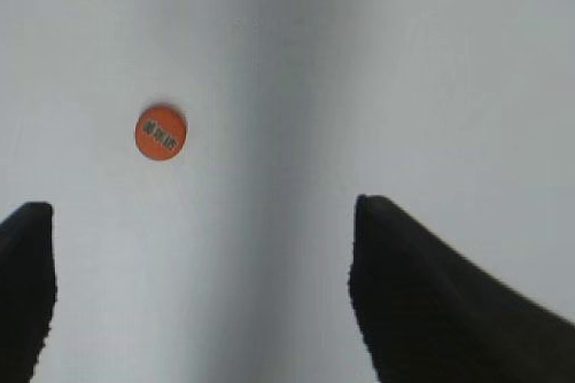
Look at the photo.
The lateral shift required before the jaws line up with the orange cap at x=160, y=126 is 22 millimeters left.
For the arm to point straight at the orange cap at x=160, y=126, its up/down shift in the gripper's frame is 61 millimeters down.
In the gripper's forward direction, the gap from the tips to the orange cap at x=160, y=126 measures 195 millimeters.
